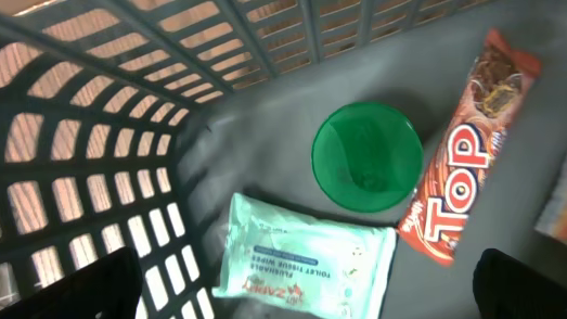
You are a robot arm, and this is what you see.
**Question:** A curtain is raised over the photo from its bottom edge. Which of the red TOP snack pack seen at (x=505, y=68) or the pale green wipes pack seen at (x=306, y=263) gets covered first?
A: the pale green wipes pack
B: the red TOP snack pack
**Answer:** A

**Question:** Splitting the photo down the middle, which half would be safe to throw away if the red TOP snack pack seen at (x=505, y=68) is needed, left or right?
A: left
B: right
**Answer:** A

**Question:** After the red TOP snack pack seen at (x=505, y=68) and the pale green wipes pack seen at (x=306, y=263) trade places, the pale green wipes pack seen at (x=306, y=263) ends up on which side of where it started in the image, right or left?
A: right
B: left
**Answer:** A

**Question:** If the photo were flipped upside down, which of the red TOP snack pack seen at (x=505, y=68) or the pale green wipes pack seen at (x=306, y=263) would end up nearer the bottom edge?
A: the red TOP snack pack
B: the pale green wipes pack
**Answer:** A

